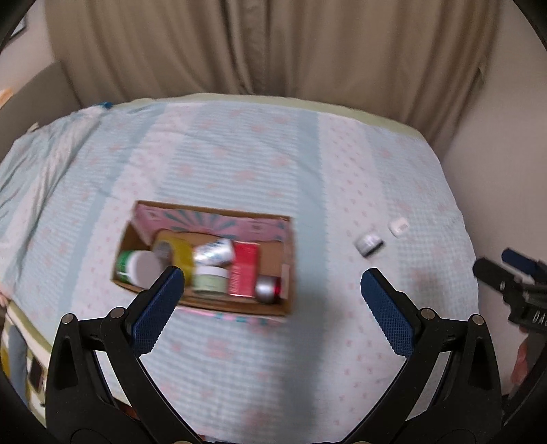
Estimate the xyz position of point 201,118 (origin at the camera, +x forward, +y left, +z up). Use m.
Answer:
(0.641, 0.242, 0.330)

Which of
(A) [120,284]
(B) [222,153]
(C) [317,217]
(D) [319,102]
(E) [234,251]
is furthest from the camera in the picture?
(D) [319,102]

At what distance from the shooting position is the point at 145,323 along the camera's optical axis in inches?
2.45

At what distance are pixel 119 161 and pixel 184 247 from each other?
1.450 ft

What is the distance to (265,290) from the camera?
0.31 meters

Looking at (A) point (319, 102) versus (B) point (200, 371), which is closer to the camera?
(B) point (200, 371)

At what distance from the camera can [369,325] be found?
327 millimetres

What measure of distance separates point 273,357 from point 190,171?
1.529 feet

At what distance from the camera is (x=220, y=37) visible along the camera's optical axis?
48.4 centimetres

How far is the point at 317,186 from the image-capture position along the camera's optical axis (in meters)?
0.50

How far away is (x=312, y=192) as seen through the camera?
19.30 inches

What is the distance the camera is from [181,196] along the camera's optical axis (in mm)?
466

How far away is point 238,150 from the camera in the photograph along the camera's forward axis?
556 mm

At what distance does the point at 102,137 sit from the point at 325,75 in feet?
2.91

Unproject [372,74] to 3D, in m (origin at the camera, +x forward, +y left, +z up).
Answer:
(0.539, -0.340, 0.475)

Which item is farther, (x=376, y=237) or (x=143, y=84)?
(x=143, y=84)

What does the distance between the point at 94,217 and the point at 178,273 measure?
0.54 m

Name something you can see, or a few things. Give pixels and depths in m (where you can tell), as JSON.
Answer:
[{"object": "yellow tape roll", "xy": [174, 251], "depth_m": 0.330}, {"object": "cardboard box", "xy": [289, 273], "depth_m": 0.312}, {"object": "white case", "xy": [398, 226], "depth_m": 0.448}, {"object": "wall", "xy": [505, 153]}, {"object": "green-and-white jar", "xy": [136, 264], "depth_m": 0.276}, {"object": "bed", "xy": [256, 164], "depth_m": 0.531}]
